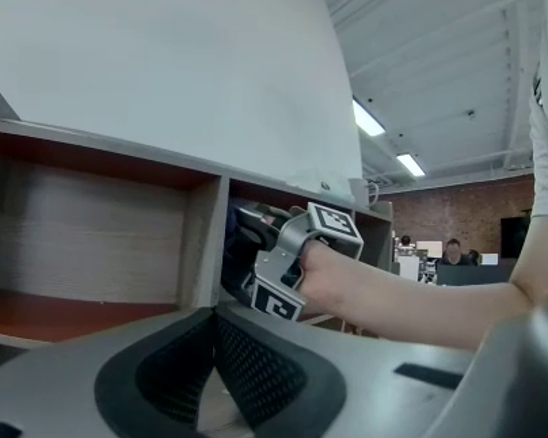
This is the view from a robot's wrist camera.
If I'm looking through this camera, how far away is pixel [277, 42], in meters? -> 0.545 m
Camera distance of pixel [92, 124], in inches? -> 8.8 in
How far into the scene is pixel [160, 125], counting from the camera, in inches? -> 12.0 in
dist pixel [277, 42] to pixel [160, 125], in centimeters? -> 52.3 cm
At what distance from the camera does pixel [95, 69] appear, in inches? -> 8.5 in
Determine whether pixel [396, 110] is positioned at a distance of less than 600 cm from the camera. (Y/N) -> Y
